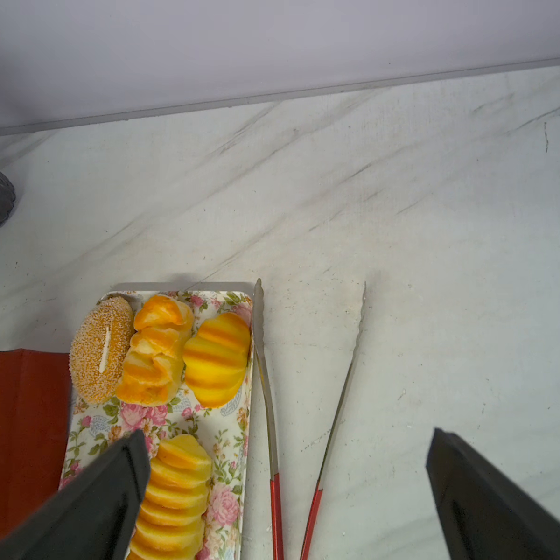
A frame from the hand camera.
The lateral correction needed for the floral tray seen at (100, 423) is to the left.
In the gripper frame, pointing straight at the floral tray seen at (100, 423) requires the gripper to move down.
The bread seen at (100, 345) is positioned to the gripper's left.
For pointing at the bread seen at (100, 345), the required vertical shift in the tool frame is down.
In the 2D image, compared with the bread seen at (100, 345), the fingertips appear lower.
